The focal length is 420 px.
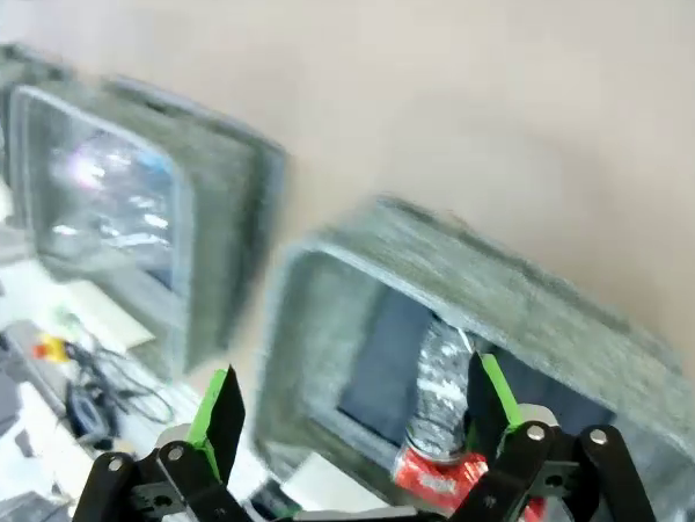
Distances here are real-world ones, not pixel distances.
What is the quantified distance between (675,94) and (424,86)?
7.11 inches

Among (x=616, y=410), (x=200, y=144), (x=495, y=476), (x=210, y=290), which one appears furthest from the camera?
(x=210, y=290)

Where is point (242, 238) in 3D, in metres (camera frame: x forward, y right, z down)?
(0.331, -0.084, -0.018)

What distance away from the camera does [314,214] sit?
1.119 feet

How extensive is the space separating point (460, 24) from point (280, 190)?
0.193m

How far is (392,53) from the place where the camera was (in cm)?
28.1

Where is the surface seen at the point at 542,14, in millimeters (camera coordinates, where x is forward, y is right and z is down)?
(229, 131, -167)

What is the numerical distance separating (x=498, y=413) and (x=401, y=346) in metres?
0.219

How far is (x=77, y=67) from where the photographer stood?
0.432m

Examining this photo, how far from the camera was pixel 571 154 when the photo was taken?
24.8 cm

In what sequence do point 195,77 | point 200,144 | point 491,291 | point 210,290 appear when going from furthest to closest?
point 195,77 → point 210,290 → point 200,144 → point 491,291

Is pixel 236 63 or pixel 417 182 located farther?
pixel 236 63

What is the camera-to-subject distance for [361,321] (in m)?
0.328

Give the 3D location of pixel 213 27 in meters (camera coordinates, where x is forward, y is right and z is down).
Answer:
(0.334, -0.121, -0.216)

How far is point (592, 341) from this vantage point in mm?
210

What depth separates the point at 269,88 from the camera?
329 mm

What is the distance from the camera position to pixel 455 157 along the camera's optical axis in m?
0.283

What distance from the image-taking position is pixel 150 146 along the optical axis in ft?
0.830

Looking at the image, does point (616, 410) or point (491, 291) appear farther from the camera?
point (491, 291)

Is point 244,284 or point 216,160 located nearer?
point 216,160

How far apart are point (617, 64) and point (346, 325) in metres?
0.277

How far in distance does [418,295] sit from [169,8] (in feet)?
1.240

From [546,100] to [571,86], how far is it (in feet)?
0.069
